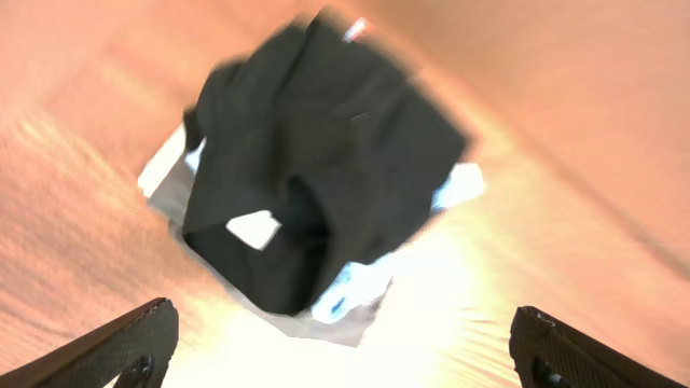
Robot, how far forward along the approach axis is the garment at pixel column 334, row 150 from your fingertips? Approximately 6.3 in
